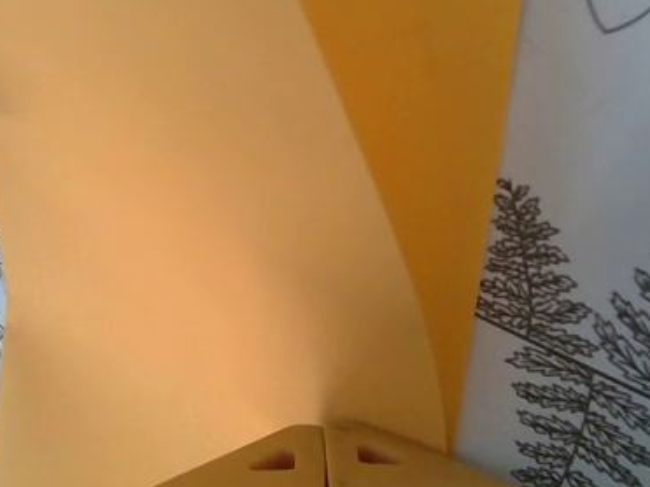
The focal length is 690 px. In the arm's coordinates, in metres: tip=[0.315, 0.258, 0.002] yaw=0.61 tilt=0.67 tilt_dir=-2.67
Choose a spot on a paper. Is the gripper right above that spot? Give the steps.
Paper: pixel (211, 282)
Going straight down, the gripper lands at: (332, 457)
Error right in the picture ≈ -0.021 m
Error up in the picture ≈ 0.021 m
Picture right, in the arm's axes = (cos(yaw), sin(yaw)) = (cos(0.61), sin(0.61)) = (0.820, 0.573)
Picture up, in the arm's axes = (-sin(yaw), cos(yaw)) = (-0.573, 0.820)
Move = error right × picture right + error up × picture up = -0.021 × (0.820, 0.573) + 0.021 × (-0.573, 0.820) = (-0.029, 0.005) m
Goal = tip + move = (0.315, 0.258) + (-0.029, 0.005) = (0.286, 0.263) m
Length of the move = √((-0.029)² + 0.005²) = 0.029 m
Lined up (within 0.02 m)? 0.029 ≥ 0.02, so no
